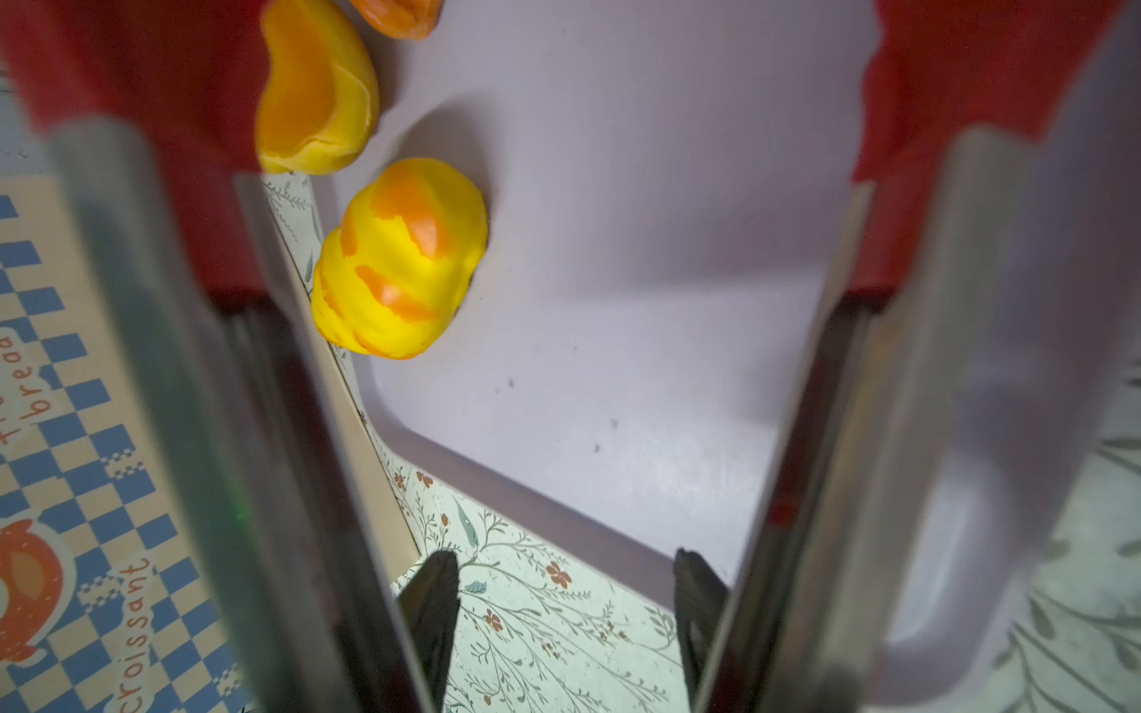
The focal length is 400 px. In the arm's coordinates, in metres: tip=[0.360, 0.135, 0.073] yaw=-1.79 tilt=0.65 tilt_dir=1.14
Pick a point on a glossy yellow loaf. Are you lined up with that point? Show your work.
Glossy yellow loaf: at (400, 259)
Spot straight below the gripper: (660, 456)
Gap right in the picture ≈ -0.086 m
Gap up in the picture ≈ 0.060 m
Picture right, in the arm's axes = (cos(yaw), sin(yaw)) = (cos(-1.79), sin(-1.79)) = (-0.217, -0.976)
Picture up, in the arm's axes = (-sin(yaw), cos(yaw)) = (0.976, -0.217)
Move = gap right * picture right + gap up * picture up = -0.086 * (-0.217, -0.976) + 0.060 * (0.976, -0.217) = (0.077, 0.071) m
Target = tip + move = (0.360, 0.135) + (0.077, 0.071) = (0.437, 0.206) m
Length of the move = sqrt(0.077^2 + 0.071^2) = 0.105 m
Lined up (within 0.02 m)? 0.105 >= 0.02, so no
